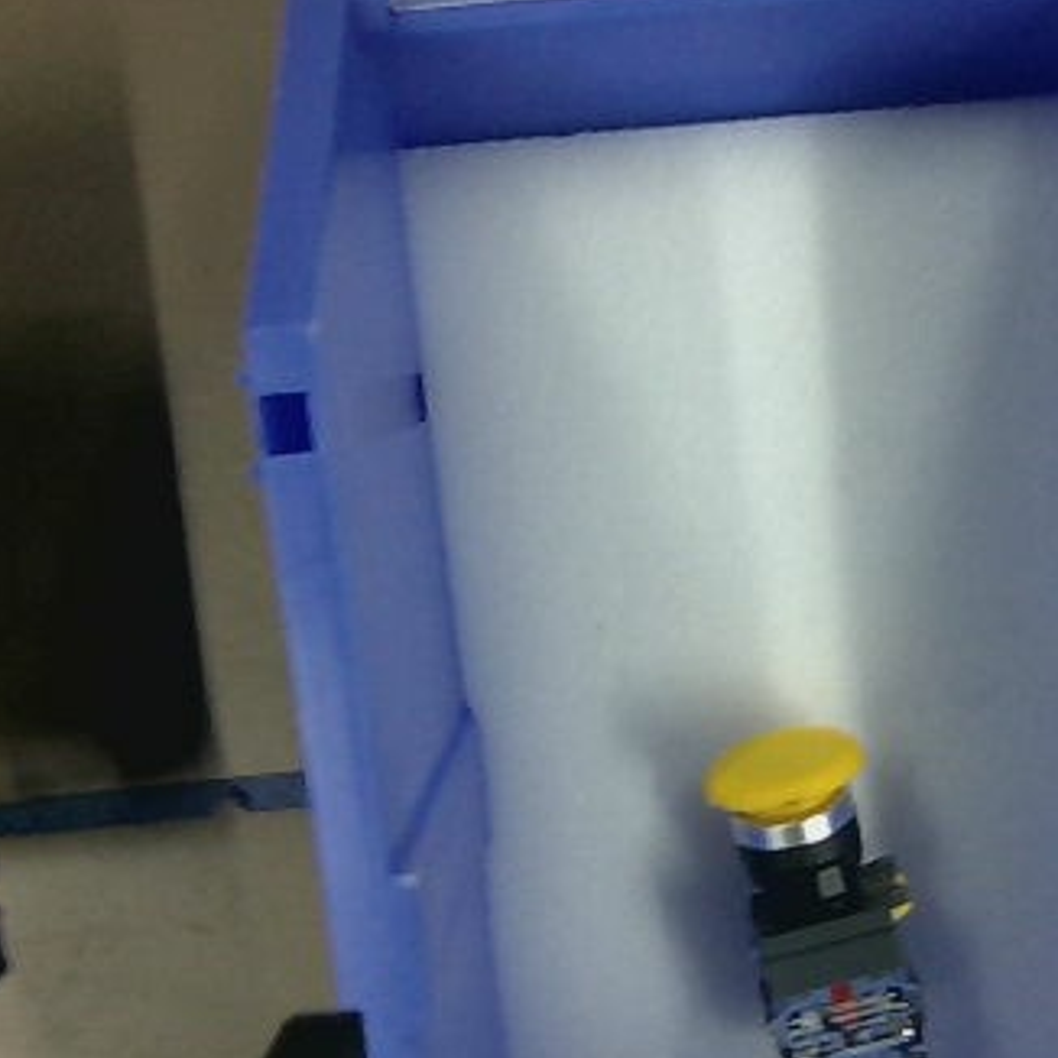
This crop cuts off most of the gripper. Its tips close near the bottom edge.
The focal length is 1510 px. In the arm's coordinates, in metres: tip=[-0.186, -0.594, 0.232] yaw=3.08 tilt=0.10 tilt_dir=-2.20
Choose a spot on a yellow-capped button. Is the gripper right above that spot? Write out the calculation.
Yellow-capped button: at (790, 774)
Where the gripper would land: (714, 711)
Gap right in the picture ≈ 0.017 m
Gap up in the picture ≈ -0.011 m
Picture right, in the arm's axes = (cos(yaw), sin(yaw)) = (cos(3.08), sin(3.08)) = (-0.998, 0.062)
Picture up, in the arm's axes = (-sin(yaw), cos(yaw)) = (-0.062, -0.998)
Move = gap right · picture right + gap up · picture up = 0.017 · (-0.998, 0.062) + (-0.011) · (-0.062, -0.998) = (-0.016, 0.012) m
New position = tip + move = (-0.186, -0.594) + (-0.016, 0.012) = (-0.202, -0.582) m
Distance to move = √((-0.016)² + 0.012²) = 0.02000 m
Lined up (within 0.02 m)? 0.02000 ≥ 0.02, so no
